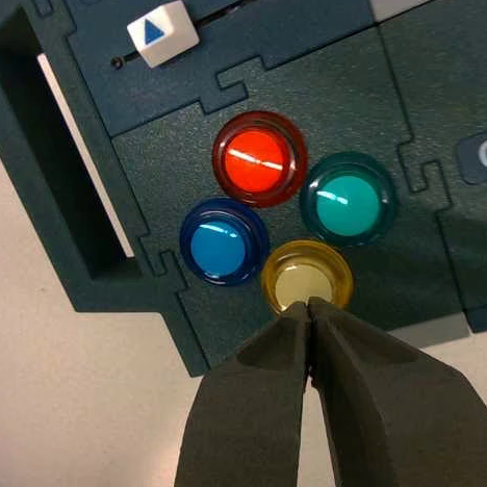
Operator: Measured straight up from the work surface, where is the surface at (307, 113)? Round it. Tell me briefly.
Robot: Measured up from the work surface, the surface at (307, 113) is at 8cm.
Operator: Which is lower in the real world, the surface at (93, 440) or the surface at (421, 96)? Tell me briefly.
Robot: Of the surface at (93, 440) and the surface at (421, 96), the surface at (93, 440) is lower.
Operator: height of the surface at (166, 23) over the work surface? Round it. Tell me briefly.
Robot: Relative to the work surface, the height of the surface at (166, 23) is 10cm.
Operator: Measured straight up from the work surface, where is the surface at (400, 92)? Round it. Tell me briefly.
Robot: Relative to the work surface, the height of the surface at (400, 92) is 8cm.
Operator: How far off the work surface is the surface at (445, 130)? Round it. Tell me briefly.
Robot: Relative to the work surface, the height of the surface at (445, 130) is 8cm.
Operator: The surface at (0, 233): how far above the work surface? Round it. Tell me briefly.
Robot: The surface at (0, 233) is 0cm above the work surface.
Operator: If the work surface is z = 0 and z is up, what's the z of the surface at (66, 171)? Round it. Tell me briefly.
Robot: Relative to the work surface, the height of the surface at (66, 171) is 7cm.
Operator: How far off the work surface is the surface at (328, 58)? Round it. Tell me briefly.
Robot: The surface at (328, 58) is 8cm above the work surface.
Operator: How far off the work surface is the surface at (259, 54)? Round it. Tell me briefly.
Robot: The surface at (259, 54) is 8cm above the work surface.
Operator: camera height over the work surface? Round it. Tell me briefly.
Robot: The camera is 23cm above the work surface.
